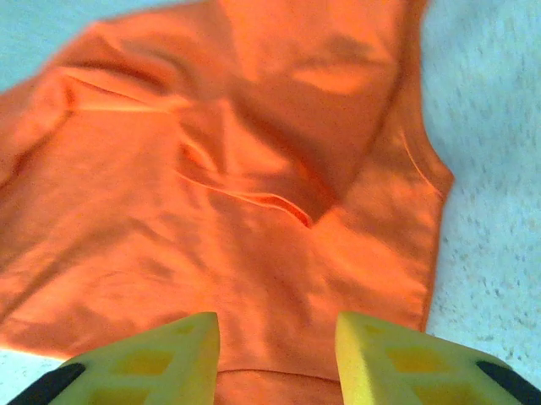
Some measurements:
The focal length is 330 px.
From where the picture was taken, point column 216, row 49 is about 29.0 cm away.
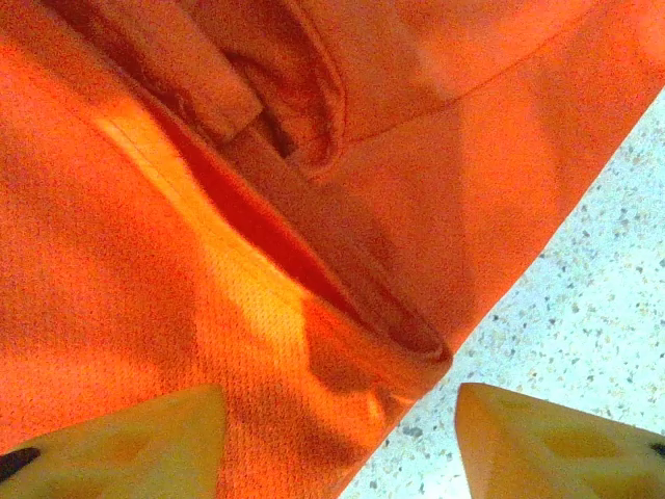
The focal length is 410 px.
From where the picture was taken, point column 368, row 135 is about 11.9 cm away.
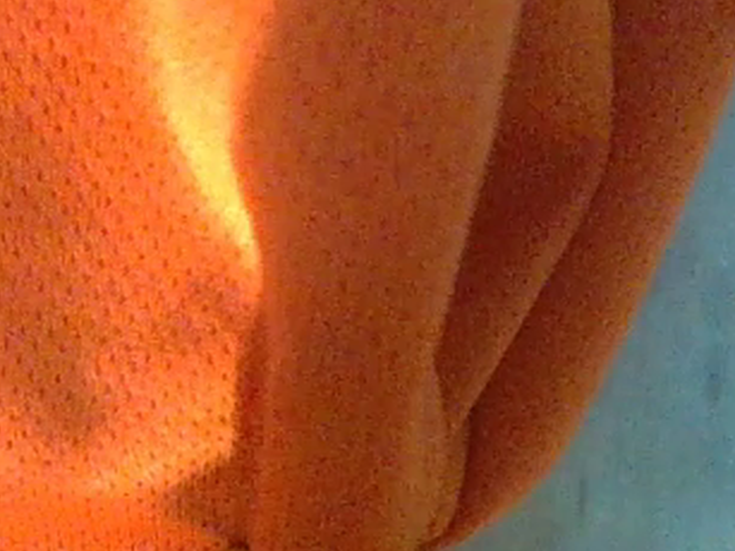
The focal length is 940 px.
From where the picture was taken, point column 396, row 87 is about 7.5 cm away.
